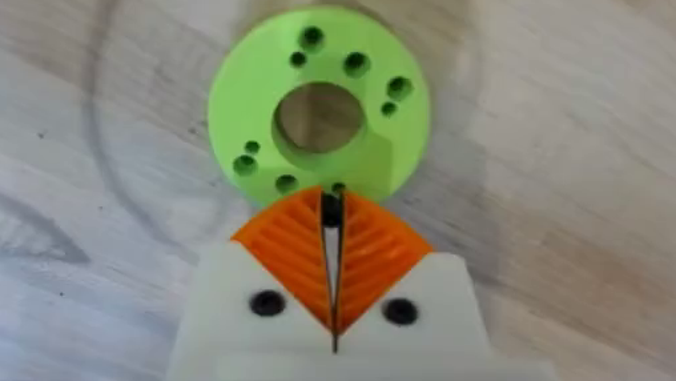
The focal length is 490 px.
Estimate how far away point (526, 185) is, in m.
0.23
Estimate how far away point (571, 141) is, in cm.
21.7
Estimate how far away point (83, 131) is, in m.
0.21
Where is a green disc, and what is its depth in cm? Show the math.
Pixel: (320, 44)
Opposite edges: (207, 109), (429, 99)
Apparent size = sqrt((429 - 207)^2 + (109 - 99)^2) = 222 px
Physical size: about 8.4 cm
Distance = focal length * physical size / apparent size = 490 * 8.4 / 222 = 18.5 cm
